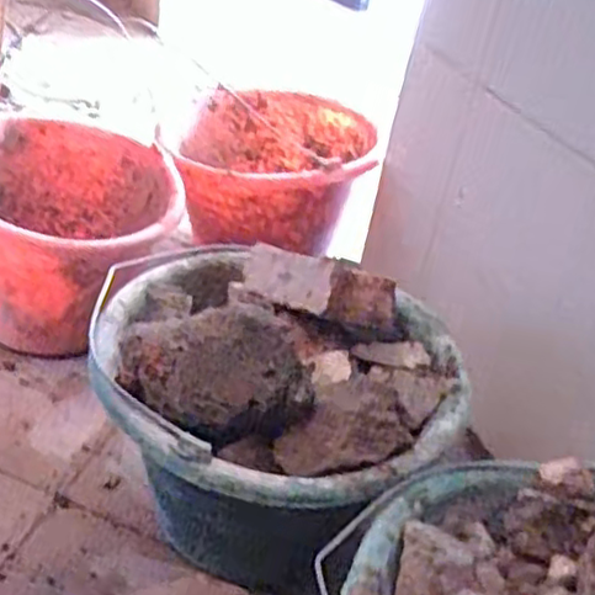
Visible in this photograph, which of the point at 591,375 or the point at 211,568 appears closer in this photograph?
the point at 211,568

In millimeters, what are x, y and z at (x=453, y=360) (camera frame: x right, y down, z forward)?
(115, 47, 612)

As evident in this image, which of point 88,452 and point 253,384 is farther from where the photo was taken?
point 88,452

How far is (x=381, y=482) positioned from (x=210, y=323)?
0.144m

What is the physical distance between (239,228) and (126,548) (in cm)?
35.4

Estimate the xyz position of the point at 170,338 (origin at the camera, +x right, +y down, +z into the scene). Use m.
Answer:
(-0.081, 0.026, 0.517)

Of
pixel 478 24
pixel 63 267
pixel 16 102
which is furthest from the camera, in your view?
pixel 16 102

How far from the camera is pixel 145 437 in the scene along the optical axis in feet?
1.641

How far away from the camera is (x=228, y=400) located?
0.504 metres

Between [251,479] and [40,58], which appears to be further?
[40,58]

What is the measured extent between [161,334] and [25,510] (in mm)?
219

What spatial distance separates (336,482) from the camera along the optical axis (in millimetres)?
492

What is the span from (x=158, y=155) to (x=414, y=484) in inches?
17.14

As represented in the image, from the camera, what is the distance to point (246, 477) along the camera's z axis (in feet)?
1.587

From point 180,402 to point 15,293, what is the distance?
274 mm

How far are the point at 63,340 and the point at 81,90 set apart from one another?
57.9cm

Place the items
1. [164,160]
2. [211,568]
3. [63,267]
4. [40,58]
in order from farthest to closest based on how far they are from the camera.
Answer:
[40,58] > [164,160] > [63,267] > [211,568]

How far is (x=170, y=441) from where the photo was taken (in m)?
0.492

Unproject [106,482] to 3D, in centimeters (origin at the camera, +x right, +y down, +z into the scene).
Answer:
(-16.0, 15.5, 67.4)

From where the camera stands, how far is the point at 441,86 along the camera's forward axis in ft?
1.840

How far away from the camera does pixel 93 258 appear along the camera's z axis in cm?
66.3

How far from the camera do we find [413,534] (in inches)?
18.62

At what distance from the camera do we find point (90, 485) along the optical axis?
66.6cm
